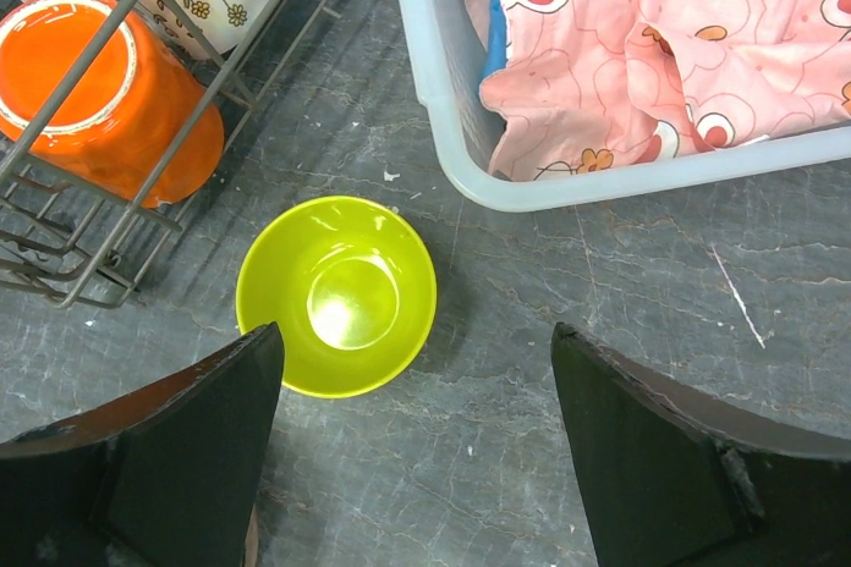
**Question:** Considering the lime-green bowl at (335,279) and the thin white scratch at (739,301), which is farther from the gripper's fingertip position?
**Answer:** thin white scratch

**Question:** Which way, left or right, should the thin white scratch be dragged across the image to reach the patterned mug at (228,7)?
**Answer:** left

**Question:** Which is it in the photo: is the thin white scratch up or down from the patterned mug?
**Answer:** down

